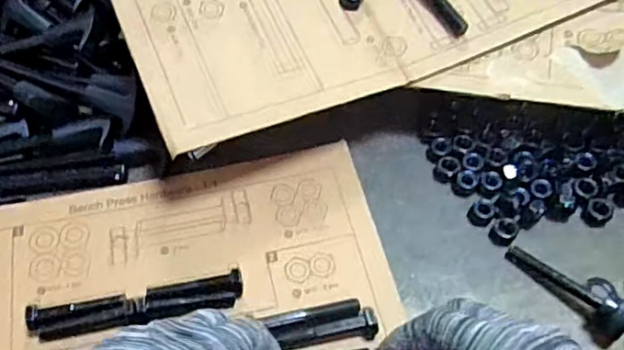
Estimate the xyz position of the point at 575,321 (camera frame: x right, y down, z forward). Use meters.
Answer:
(0.158, 0.089, 0.366)

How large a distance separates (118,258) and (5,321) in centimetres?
7.9

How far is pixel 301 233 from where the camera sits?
0.391 m

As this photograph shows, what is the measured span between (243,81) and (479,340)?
222mm

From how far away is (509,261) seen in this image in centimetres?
38.8

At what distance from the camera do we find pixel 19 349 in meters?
0.337

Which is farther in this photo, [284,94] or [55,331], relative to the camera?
[284,94]

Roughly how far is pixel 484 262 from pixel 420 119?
0.121 metres

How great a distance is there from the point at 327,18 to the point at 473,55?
0.346ft

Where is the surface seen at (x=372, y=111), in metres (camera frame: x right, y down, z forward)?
(0.044, -0.046, 0.445)

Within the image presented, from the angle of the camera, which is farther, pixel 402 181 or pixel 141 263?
pixel 402 181

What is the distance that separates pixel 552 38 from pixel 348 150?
159 millimetres

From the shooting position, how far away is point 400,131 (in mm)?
450

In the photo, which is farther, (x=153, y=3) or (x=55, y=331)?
(x=153, y=3)

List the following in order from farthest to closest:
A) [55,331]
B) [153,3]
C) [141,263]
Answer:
[153,3] > [141,263] > [55,331]

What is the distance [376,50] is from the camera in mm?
424

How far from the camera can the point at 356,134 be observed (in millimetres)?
441

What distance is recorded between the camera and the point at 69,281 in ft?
1.197

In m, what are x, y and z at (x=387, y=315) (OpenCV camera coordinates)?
(0.046, 0.086, 0.359)

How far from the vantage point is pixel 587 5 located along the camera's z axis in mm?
436

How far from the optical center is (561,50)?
42.4 cm

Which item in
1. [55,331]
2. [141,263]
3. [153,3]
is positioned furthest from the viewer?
[153,3]

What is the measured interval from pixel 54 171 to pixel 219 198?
12.3 cm
